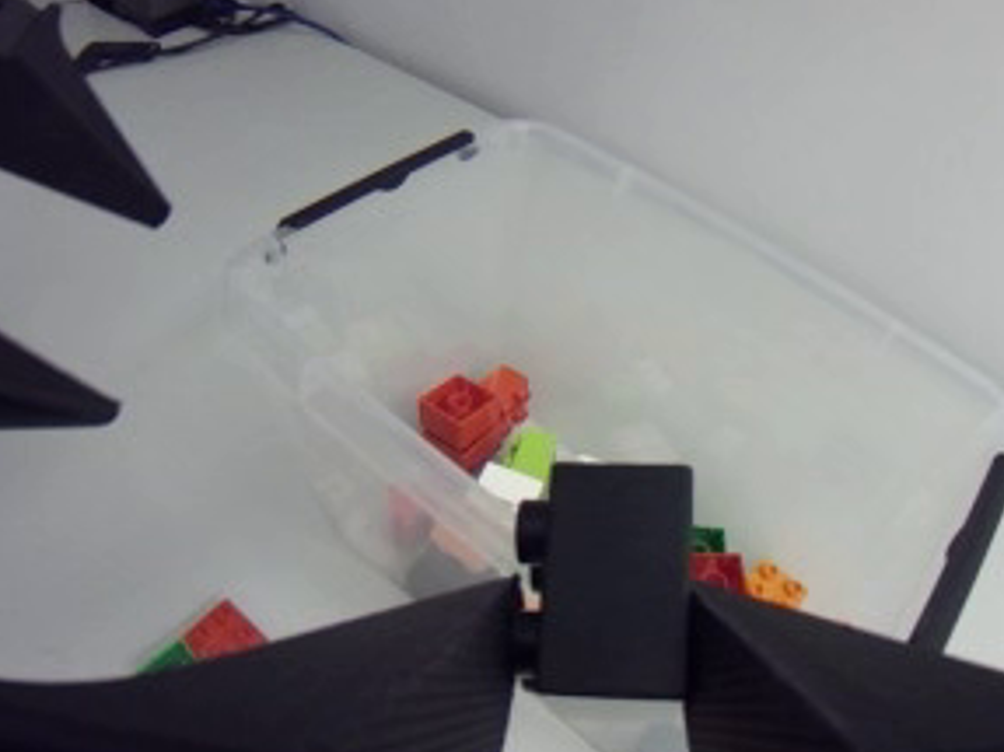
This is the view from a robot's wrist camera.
* **the black brick depth value (inches):** 4
* **camera depth of the container (inches):** 14
